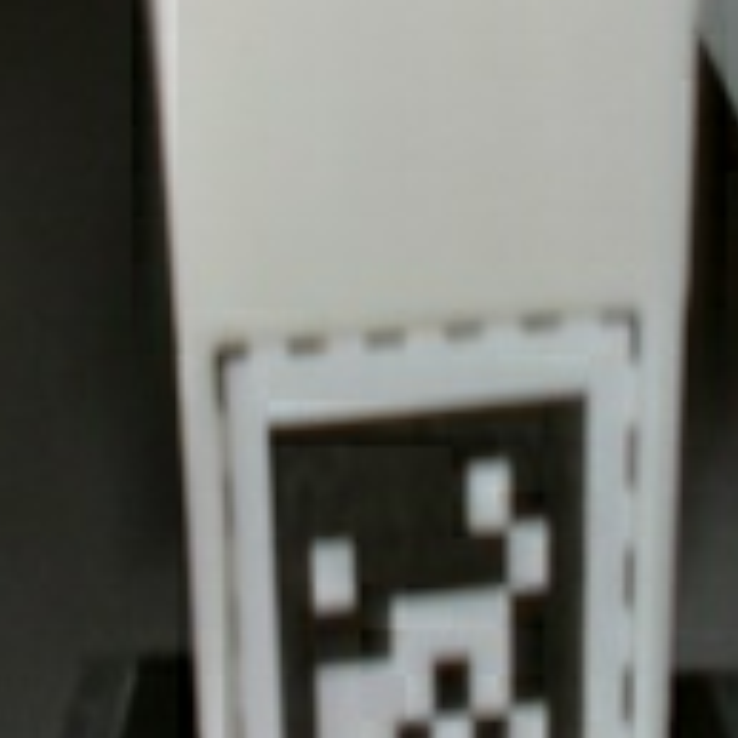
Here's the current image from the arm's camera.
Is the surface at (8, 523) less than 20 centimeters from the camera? Yes
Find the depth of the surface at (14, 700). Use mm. Roughly 98 millimeters
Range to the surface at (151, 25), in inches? Roughly 3.2 inches
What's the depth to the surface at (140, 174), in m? Roughly 0.085 meters
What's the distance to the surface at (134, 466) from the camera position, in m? Roughly 0.092 meters
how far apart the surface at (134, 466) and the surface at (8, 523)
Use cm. Roughly 1.4 centimeters
